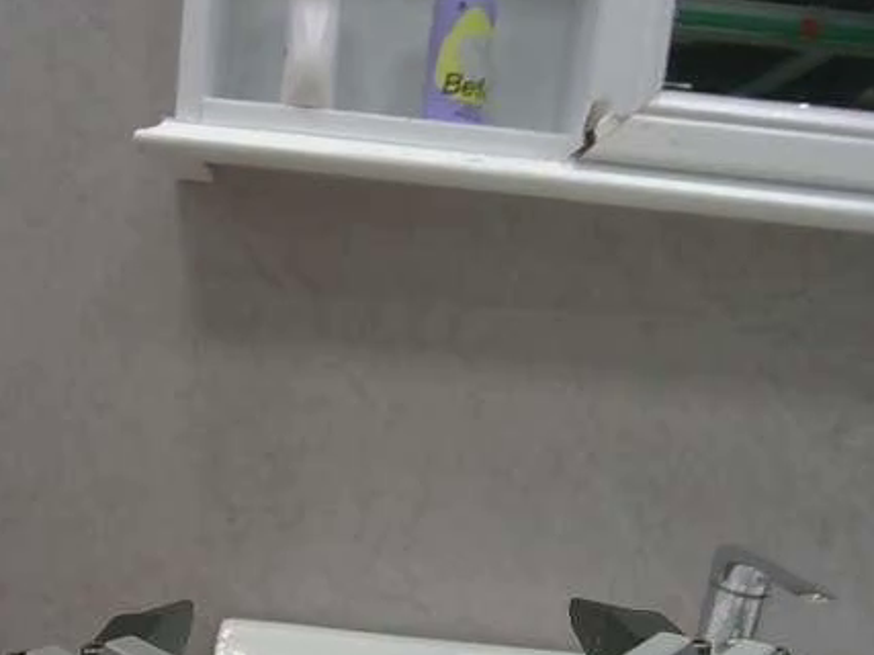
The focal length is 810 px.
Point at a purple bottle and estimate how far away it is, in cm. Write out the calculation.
Location: (457, 80)
Opposite edges: (433, 32), (490, 38)
Span in pixels = √((490 - 433)² + (38 - 32)²) = 57 px
Real span ≈ 3.9 cm
Distance = focal length × real span / span in pixels = 810 × 3.9 / 57 = 55.4 cm
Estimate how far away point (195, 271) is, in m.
0.658
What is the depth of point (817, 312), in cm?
65.2
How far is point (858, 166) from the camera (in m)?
0.529
